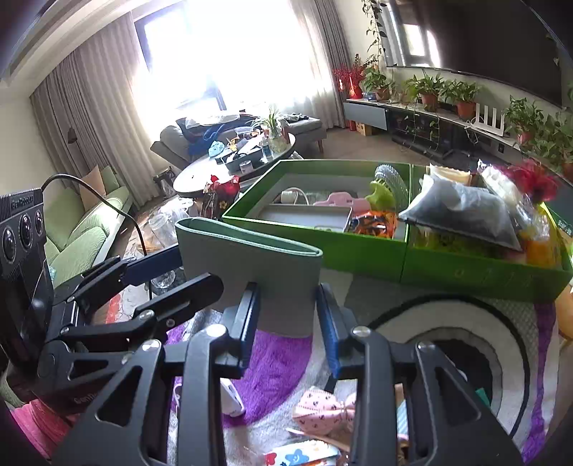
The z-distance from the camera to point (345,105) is 2022 millimeters.
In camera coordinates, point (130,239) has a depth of 1660 millimeters.
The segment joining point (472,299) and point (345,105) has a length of 2382 millimeters.
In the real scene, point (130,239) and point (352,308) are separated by 2098 millimeters, point to point.
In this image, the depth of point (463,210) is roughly 176 millimeters.
